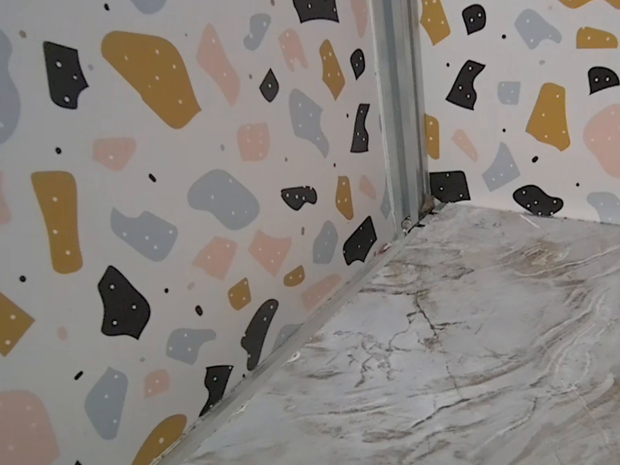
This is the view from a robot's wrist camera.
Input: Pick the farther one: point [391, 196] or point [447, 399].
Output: point [391, 196]
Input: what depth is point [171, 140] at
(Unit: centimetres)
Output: approx. 37.5 centimetres
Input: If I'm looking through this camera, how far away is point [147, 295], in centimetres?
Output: approx. 36.5 centimetres
